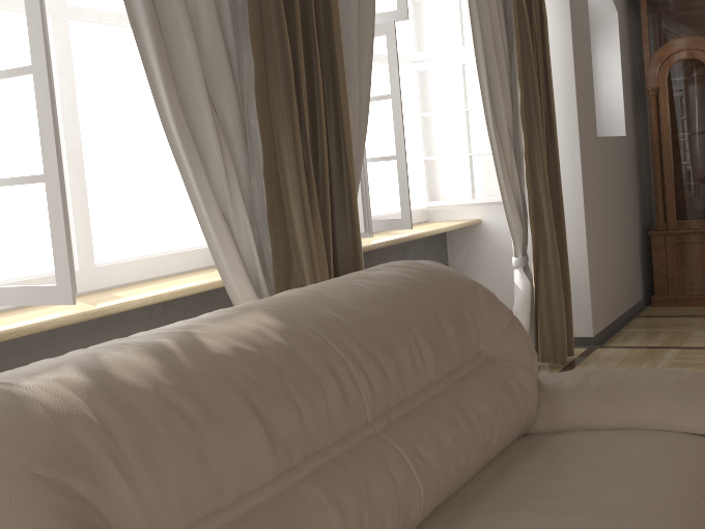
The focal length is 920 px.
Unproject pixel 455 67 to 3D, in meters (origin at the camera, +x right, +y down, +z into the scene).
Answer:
(0.64, -1.21, 5.61)

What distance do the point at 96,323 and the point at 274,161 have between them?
929 mm

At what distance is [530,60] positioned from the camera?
4.76m

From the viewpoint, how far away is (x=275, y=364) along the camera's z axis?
1.63 metres

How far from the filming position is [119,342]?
1581mm

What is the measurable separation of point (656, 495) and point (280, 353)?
782mm

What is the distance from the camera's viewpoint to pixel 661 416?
7.25 ft

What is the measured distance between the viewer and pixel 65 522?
1.13 meters

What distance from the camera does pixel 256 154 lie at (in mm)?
2882

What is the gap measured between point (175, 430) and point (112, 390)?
11 cm

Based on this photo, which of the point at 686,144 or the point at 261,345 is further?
the point at 686,144

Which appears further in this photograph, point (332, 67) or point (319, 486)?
point (332, 67)

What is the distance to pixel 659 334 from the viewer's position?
5.59m

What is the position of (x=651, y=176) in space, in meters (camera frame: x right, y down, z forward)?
(2.33, -0.68, 7.04)

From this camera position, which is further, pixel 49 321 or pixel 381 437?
pixel 49 321

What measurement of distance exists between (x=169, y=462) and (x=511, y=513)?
29.1 inches

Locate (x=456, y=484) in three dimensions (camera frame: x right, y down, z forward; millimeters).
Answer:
(217, 456, 1912)

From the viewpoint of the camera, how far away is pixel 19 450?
1178 millimetres

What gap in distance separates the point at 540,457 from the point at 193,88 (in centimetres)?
135

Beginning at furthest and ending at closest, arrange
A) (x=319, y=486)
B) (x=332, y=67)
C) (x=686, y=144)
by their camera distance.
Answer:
(x=686, y=144) > (x=332, y=67) > (x=319, y=486)

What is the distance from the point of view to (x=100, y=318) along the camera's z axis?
3225 mm

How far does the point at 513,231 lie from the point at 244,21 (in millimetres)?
2460

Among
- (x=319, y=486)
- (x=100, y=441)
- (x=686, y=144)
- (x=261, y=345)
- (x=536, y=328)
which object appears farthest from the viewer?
(x=686, y=144)
